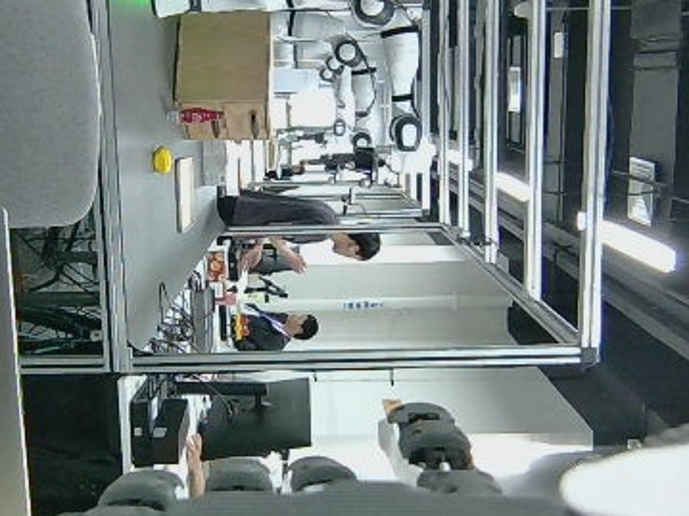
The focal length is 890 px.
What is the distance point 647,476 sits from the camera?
0.671ft

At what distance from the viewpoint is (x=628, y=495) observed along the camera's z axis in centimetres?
20.2

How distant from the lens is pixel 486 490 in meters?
0.151

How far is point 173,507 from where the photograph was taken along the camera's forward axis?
0.122 m

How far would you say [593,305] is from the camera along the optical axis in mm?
1963

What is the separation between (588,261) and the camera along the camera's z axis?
193.2 cm

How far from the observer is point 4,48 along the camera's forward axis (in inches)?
44.95

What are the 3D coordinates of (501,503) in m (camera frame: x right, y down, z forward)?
(0.022, 0.034, 0.125)

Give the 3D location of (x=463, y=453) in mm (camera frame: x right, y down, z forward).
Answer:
(24, 41, 187)

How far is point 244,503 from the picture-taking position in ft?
0.380

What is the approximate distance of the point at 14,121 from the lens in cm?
117.0
